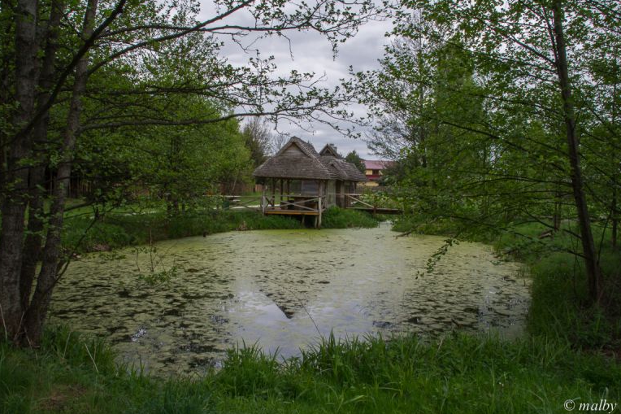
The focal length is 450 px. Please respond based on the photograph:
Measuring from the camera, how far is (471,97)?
5332mm

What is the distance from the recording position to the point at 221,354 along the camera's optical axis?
4950mm

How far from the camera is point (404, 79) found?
5.65m

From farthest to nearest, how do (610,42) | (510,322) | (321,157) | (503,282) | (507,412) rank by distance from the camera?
(321,157) > (503,282) > (510,322) > (610,42) > (507,412)

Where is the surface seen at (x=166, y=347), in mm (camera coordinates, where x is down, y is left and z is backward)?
(1590, 1632, -5055)

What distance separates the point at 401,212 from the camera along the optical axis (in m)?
6.25

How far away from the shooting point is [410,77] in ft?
18.5

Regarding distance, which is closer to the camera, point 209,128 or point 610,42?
point 610,42

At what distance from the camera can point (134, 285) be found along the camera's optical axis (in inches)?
315

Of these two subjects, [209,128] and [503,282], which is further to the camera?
[503,282]

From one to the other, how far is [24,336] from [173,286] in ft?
12.4

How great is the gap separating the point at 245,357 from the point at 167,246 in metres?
9.48

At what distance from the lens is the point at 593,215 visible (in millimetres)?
5647

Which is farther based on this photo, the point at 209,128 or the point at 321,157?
the point at 321,157

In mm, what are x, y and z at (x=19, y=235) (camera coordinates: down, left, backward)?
(256, 2613, -4018)

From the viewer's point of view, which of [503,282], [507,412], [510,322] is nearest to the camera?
[507,412]

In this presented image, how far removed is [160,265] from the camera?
10.1m

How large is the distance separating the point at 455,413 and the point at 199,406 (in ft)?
6.05

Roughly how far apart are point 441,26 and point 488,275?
5.76 meters

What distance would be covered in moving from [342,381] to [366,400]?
0.58 meters

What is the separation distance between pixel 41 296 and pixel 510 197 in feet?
17.2

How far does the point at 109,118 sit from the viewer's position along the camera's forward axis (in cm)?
501

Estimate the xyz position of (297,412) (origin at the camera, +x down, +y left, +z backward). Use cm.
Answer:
(140, 9, -305)
